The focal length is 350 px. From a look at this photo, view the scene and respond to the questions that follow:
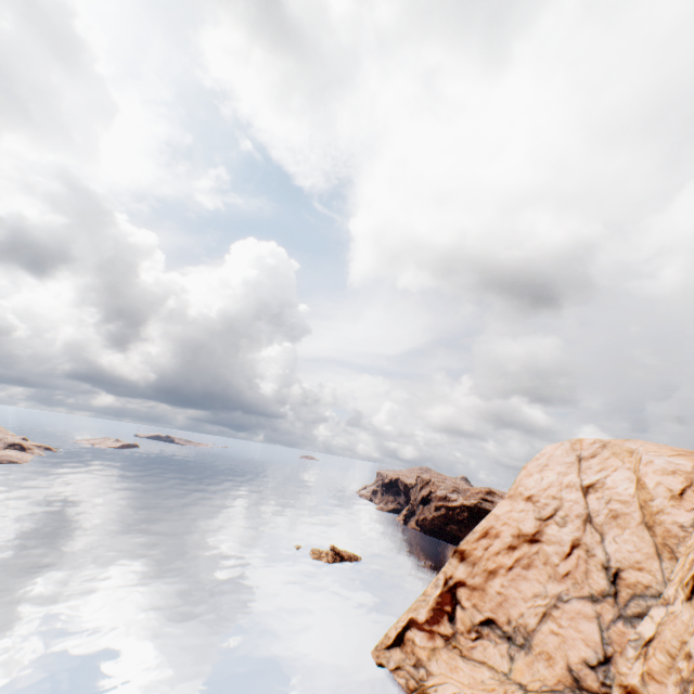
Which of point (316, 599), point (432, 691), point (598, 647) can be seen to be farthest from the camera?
point (316, 599)

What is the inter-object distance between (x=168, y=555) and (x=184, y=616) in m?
19.3

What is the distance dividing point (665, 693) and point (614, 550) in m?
18.7

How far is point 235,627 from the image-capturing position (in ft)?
131

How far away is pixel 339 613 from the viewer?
47094 mm

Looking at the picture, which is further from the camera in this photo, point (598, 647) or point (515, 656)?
point (515, 656)

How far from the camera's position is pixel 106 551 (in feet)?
179

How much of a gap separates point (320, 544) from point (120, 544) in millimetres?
37457

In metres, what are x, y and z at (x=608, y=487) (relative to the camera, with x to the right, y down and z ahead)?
(28.23, 15.14, 37.41)

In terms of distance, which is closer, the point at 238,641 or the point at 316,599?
the point at 238,641

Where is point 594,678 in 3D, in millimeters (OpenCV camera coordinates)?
(19994, 26731, 28000)

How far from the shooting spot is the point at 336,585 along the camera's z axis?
55906 mm

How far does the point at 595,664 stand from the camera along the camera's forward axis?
28609mm

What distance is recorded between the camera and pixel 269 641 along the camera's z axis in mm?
38375

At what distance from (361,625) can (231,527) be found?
42.4 meters

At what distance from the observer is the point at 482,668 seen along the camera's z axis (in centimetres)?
3556

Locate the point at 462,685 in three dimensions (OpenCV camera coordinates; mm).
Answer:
(10837, 31799, 32562)

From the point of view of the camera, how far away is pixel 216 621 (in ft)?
133

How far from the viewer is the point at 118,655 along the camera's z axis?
107 feet

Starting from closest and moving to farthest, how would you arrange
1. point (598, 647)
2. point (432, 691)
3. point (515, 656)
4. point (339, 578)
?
point (598, 647) → point (432, 691) → point (515, 656) → point (339, 578)

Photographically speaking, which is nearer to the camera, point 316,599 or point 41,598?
point 41,598

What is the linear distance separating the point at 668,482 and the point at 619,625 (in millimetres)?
12740

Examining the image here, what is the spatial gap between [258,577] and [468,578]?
31.6 m
